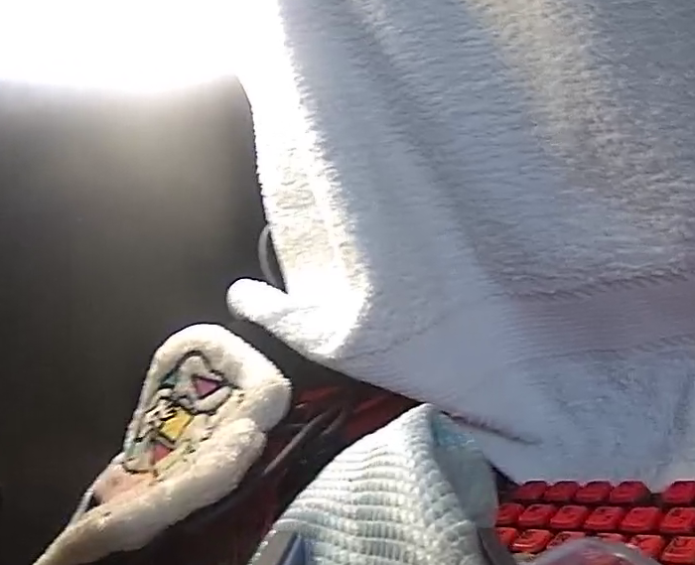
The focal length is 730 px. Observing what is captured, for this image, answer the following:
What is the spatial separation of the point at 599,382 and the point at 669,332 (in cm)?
4.9

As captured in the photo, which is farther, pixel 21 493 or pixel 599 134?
pixel 21 493

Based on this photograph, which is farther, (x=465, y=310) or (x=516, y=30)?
(x=465, y=310)

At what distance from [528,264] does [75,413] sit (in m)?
0.295

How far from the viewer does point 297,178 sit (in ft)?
1.365

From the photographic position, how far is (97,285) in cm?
46.8

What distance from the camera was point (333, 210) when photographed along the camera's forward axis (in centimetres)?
37.6

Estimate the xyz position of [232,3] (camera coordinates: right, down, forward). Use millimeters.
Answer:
(-77, -188, 465)

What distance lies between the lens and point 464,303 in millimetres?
372

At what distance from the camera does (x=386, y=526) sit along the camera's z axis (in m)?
0.117

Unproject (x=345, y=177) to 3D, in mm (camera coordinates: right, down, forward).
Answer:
(-1, -53, 370)

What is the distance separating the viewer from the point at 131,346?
47.3 cm

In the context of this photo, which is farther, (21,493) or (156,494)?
(21,493)

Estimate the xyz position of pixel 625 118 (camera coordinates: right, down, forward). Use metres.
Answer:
(0.117, -0.072, 0.294)

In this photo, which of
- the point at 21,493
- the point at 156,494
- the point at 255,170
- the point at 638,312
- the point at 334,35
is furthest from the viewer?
the point at 255,170

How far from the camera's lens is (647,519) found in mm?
272

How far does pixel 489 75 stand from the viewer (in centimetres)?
32.8

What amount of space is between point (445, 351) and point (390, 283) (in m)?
0.045

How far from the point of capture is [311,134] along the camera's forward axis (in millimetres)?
378

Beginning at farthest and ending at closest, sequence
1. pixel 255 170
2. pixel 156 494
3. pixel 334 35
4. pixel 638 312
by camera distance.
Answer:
1. pixel 255 170
2. pixel 334 35
3. pixel 638 312
4. pixel 156 494

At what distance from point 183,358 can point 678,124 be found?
10.98 inches

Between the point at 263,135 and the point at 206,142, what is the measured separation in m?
0.087
